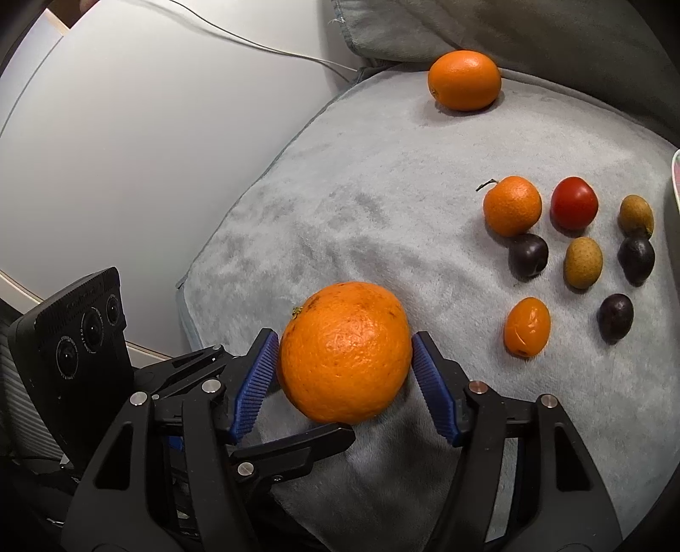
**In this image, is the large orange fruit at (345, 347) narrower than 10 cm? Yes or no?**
yes

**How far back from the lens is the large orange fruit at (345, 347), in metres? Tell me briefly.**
The distance from the camera to the large orange fruit at (345, 347) is 0.096 m.

